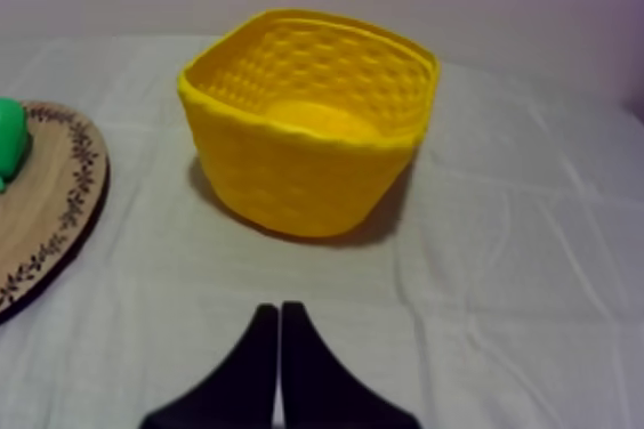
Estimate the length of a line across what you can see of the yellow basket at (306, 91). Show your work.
True size ~ 16.2 cm
Edge pixels: (179, 91), (415, 150)
Size in the image = sqrt((415 - 179)**2 + (150 - 91)**2) = 243 px
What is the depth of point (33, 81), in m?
0.48
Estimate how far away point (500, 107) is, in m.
0.54
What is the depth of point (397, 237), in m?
0.36
